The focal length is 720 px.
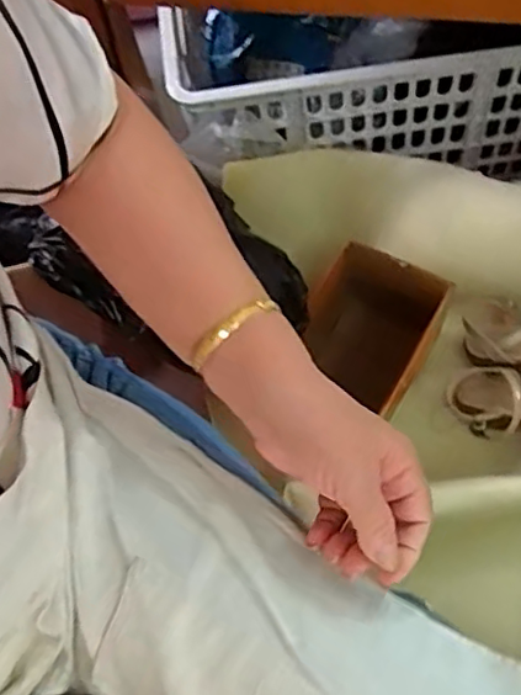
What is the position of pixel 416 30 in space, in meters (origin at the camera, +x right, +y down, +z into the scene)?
(0.185, -0.364, 0.823)

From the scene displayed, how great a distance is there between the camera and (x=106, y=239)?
1.437 feet

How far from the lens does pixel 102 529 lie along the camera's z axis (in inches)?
17.00

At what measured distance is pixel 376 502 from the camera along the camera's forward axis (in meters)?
0.39

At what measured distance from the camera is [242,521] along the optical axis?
0.43 meters

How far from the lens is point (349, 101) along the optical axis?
0.84 metres

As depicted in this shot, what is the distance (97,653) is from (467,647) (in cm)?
21.9

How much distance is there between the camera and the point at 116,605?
0.42 m

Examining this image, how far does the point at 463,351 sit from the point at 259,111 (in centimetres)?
38.4

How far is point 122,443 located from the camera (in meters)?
0.45

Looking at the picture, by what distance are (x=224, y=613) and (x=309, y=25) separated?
672 mm

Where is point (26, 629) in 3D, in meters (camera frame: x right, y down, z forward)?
(-0.128, 0.159, 0.423)

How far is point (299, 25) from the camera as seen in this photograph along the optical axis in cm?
84.4

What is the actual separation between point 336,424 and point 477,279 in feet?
1.79

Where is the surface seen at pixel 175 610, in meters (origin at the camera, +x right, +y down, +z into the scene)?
(-0.045, 0.149, 0.413)

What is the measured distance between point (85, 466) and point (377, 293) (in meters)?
0.51

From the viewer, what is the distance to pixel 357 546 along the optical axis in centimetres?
41.2

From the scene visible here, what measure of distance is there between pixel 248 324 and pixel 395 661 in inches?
8.03
